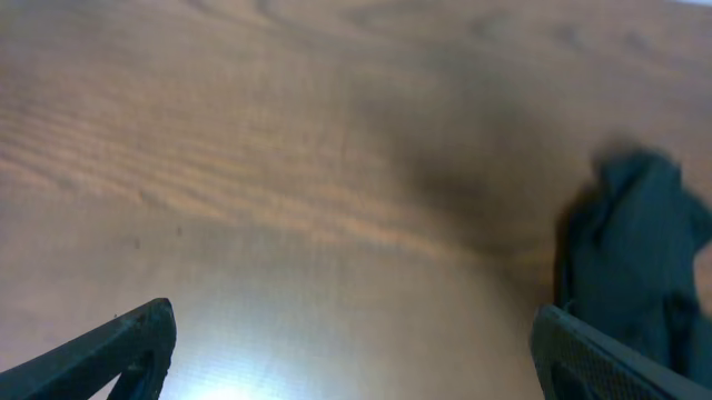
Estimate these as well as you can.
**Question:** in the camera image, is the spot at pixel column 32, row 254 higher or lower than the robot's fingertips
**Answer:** higher

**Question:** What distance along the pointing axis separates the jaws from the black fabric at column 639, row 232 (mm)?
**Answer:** 184

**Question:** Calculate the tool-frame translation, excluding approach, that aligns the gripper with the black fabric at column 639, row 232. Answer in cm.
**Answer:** right by 23.2, down by 7.5

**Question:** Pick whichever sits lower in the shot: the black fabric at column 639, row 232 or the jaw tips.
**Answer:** the jaw tips

